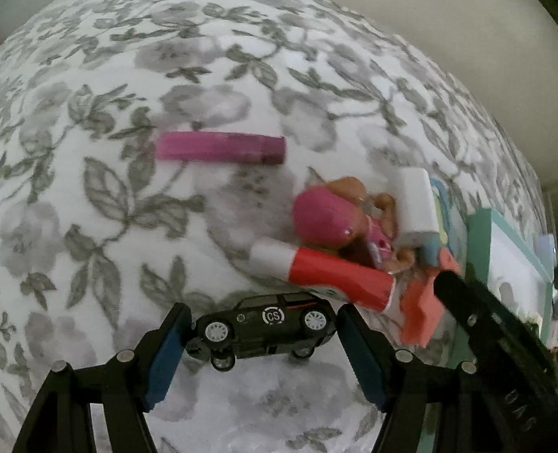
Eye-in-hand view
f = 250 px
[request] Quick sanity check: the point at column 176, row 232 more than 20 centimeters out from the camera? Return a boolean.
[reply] False
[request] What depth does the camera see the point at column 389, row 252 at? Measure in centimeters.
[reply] About 13.3 centimeters.
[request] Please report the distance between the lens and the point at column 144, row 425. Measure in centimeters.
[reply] About 4.2 centimeters.
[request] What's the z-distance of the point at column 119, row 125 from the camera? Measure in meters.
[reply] About 0.138 meters.
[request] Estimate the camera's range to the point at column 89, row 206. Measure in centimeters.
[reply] About 12.0 centimeters.
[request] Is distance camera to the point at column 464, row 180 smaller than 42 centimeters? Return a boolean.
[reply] True
